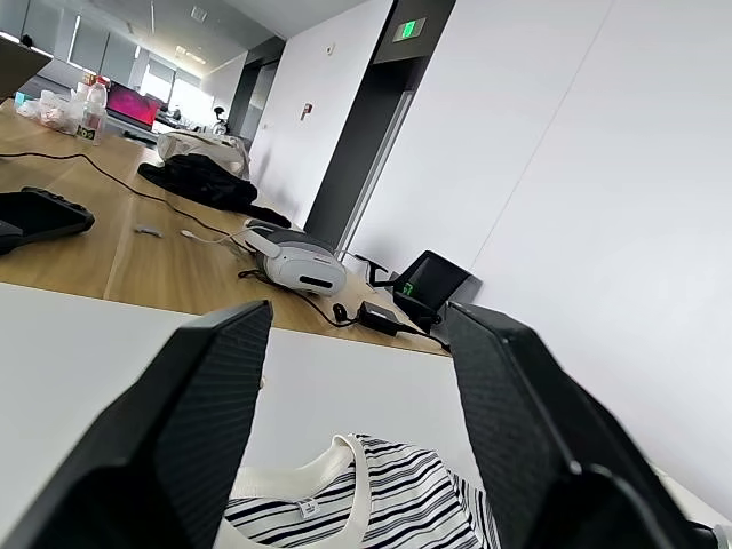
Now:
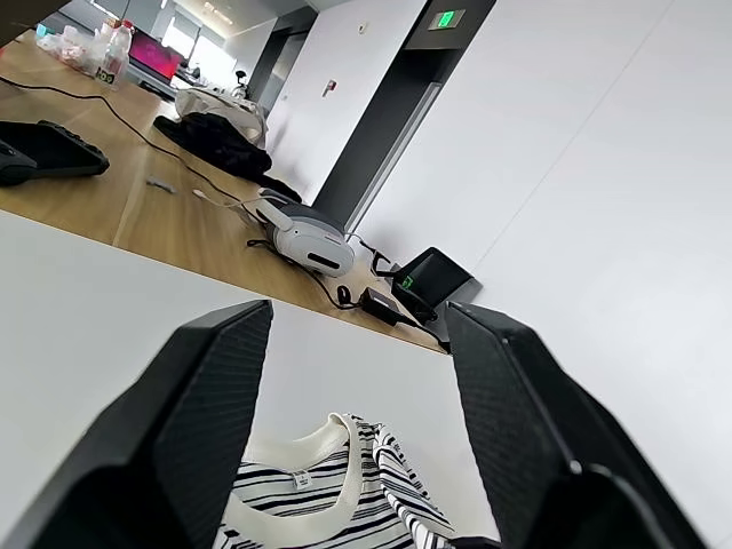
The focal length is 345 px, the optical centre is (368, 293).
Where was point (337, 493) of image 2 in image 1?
[346, 516]
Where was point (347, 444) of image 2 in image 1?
[352, 464]
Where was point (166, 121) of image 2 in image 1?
[149, 168]
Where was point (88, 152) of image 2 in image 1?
[72, 211]
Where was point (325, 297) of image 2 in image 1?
[321, 318]
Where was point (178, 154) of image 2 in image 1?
[164, 198]
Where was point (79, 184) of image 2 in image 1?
[67, 243]
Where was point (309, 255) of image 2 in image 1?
[301, 278]
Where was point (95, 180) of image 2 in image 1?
[83, 236]
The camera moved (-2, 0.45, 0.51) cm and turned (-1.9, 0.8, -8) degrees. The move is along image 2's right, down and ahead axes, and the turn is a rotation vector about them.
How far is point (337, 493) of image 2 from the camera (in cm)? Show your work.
Same point in image 1: (346, 516)
Lens distortion: small
Without the rotation = (346, 516) rotated by (1.9, -0.8, 8) degrees = (312, 495)
Parallax in x = 312 − 337 = -25 px
Pixels from centre = 312 − 368 = -56 px
Depth = (focal length × move right − pixels from centre × move ahead) ÷ parallax = (345 × (-2) − (-56) × 0.51) ÷ (-25) = (-690 − (-28.56)) ÷ (-25) = -661.44 ÷ (-25) = 26.5 cm
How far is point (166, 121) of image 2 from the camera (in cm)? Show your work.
Same point in image 1: (149, 168)
Lens distortion: small
Without the rotation = (149, 168) rotated by (1.9, -0.8, 8) degrees = (160, 123)
Parallax in x = 160 − 166 = -6 px, too small to triangulate
Depth by eye ≈ 108.2 cm
